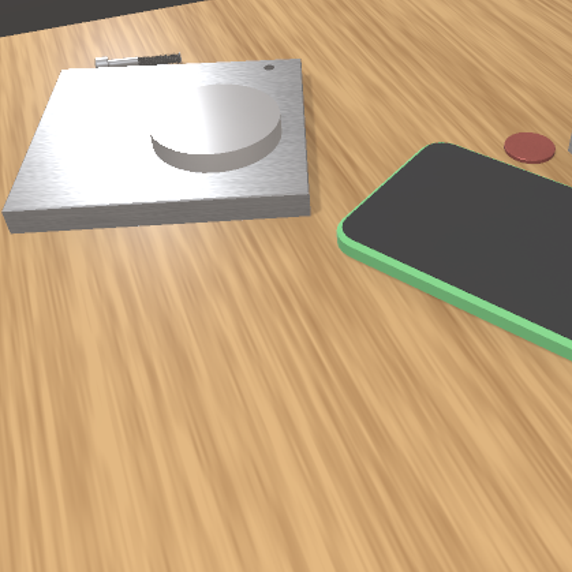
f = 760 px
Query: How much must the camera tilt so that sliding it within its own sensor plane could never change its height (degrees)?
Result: 46
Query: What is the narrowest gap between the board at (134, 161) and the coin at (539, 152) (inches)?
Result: 3.3
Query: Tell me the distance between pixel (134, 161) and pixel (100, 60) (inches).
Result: 3.7
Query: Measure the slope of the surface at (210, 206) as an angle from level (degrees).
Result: 89
